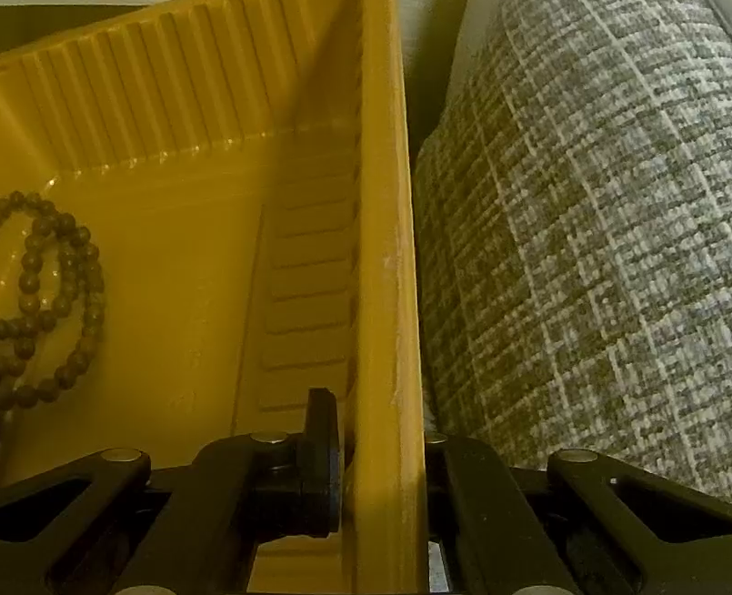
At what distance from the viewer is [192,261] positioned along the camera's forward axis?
243 mm

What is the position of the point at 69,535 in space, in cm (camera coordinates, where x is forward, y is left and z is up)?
(6.6, 3.2, -2.6)

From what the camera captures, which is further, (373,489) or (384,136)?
(384,136)

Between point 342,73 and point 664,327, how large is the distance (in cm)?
16.0

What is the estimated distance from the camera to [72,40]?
0.26m

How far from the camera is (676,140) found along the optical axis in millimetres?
184

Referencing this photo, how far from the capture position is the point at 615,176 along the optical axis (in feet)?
0.64

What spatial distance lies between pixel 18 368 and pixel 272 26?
0.539 ft

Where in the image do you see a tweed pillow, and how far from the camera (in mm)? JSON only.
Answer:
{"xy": [664, 252], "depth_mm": 178}

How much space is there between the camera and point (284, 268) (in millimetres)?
231

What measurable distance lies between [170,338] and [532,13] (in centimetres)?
17.6

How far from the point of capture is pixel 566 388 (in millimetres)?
190

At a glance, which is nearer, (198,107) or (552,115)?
(552,115)

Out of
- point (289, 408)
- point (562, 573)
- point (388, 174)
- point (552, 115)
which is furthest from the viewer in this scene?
point (552, 115)

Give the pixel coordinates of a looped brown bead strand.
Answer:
(27,297)

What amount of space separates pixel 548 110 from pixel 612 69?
0.03m

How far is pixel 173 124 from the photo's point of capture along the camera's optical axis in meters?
0.28

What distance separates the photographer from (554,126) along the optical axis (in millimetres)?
214

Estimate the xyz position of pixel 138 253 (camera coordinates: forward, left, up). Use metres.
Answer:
(0.252, 0.087, 0.016)
